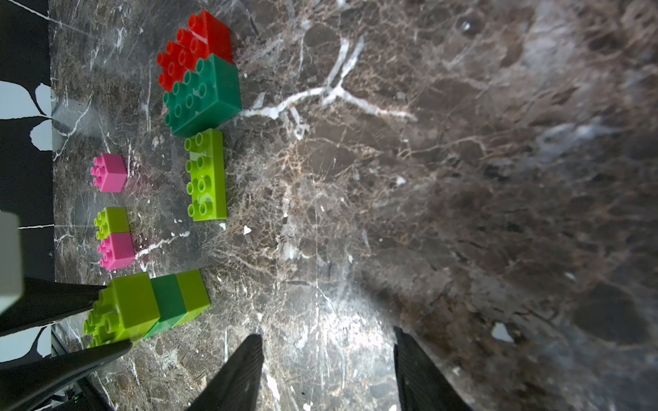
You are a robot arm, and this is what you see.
If objects were handed over in order from the top of the image to the bottom, which of the long lime brick located at [124, 314] or the small pink cube located at [110, 173] would be handed over last?
the long lime brick
Suppose the picture is rotated 270 degrees counterclockwise. Is the small pink cube located at [110, 173] then in the top or bottom half?
top
A rope from the camera is just long enough to reach the small pink cube located at [110, 173]. Would it reach the long lime brick located at [124, 314] too?
yes
If a depth image from this camera shows near things brighter, would the small pink cube located at [110, 173] appear darker than the long lime brick located at [124, 314]?
yes
